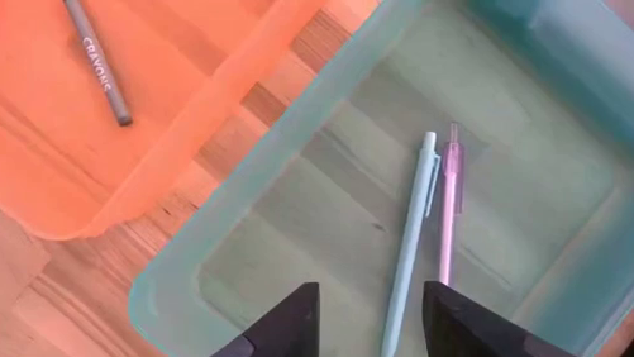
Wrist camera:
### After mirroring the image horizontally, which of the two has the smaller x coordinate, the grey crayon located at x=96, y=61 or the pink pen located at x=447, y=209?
the pink pen

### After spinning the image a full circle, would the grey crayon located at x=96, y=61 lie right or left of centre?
left

